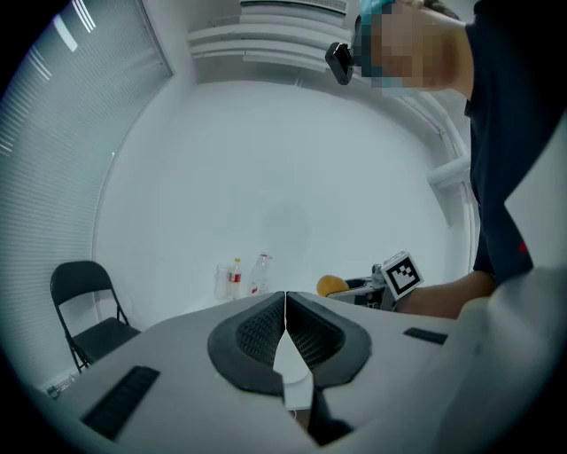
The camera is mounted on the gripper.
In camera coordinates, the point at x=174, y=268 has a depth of 699 mm.
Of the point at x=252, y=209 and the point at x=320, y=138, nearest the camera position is the point at x=252, y=209.
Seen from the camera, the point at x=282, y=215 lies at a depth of 812 mm.
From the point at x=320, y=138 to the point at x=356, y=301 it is 1109 mm.
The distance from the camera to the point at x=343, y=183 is 890 mm.
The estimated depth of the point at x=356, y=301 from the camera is 211 mm.
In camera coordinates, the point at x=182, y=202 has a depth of 755 mm.
